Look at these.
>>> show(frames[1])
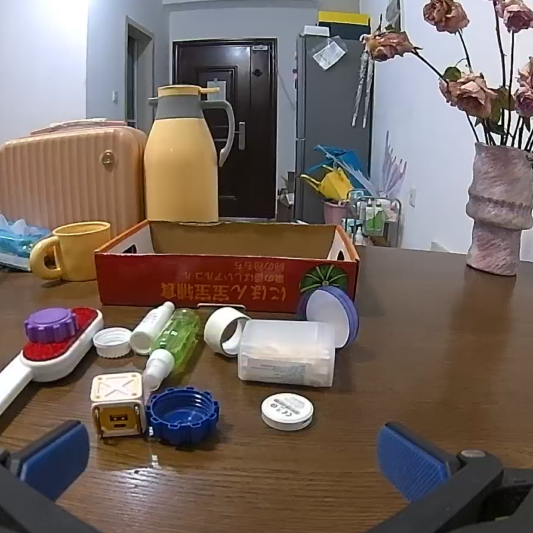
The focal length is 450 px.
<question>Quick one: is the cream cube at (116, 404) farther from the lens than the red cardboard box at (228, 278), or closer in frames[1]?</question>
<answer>closer</answer>
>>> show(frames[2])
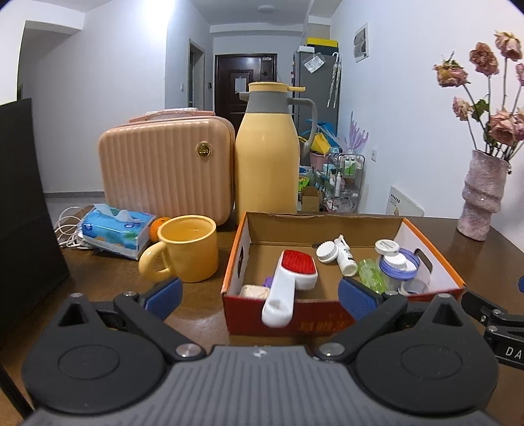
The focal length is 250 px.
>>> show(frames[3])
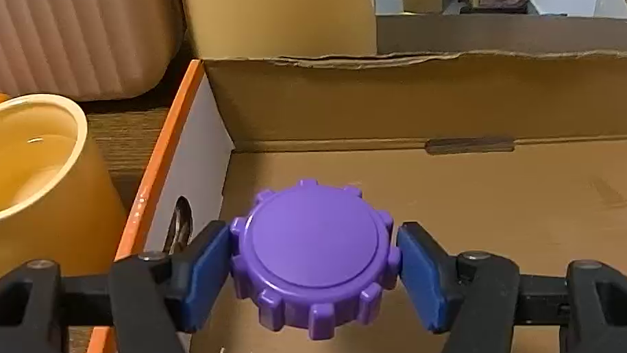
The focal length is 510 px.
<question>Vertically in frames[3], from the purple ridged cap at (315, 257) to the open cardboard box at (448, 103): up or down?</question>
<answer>up</answer>
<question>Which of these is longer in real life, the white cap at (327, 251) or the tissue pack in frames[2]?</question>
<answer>the tissue pack</answer>
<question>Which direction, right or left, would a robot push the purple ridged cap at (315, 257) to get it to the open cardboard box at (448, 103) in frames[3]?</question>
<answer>right</answer>
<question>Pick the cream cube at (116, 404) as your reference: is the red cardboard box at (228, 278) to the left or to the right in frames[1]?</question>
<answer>right</answer>
